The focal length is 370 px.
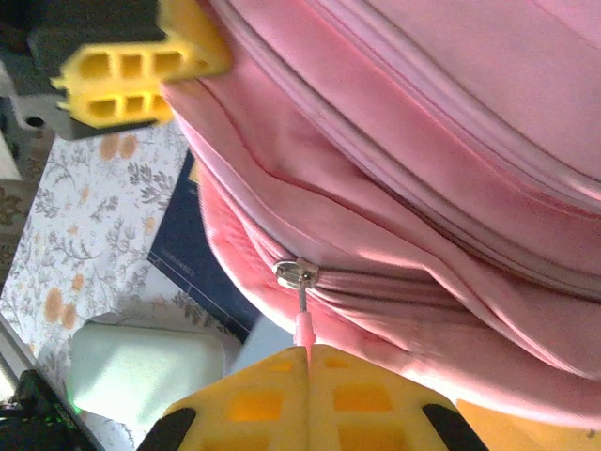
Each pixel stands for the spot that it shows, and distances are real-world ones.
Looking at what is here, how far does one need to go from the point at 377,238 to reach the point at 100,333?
27.4 centimetres

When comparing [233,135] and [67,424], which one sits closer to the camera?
[233,135]

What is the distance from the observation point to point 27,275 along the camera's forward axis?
18.85 inches

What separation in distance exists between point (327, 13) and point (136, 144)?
12.81 inches

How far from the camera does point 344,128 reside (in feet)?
0.421

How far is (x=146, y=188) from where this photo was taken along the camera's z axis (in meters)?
0.374

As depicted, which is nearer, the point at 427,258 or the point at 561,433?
the point at 427,258

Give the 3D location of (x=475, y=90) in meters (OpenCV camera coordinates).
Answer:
(0.057, -0.044, 0.120)

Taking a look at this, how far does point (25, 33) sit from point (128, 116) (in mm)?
44

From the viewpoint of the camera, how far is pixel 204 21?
0.135 metres

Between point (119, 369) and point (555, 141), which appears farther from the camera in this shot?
point (119, 369)

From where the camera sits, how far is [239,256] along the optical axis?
0.138 metres

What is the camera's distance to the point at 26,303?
0.468 meters

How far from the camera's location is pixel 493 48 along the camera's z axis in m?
0.120

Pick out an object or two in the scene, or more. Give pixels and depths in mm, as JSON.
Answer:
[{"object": "metal slider", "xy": [296, 274], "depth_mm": 121}]

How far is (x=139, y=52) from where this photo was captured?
0.399ft

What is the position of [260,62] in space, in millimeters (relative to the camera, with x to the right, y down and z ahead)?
(-16, -61, 137)
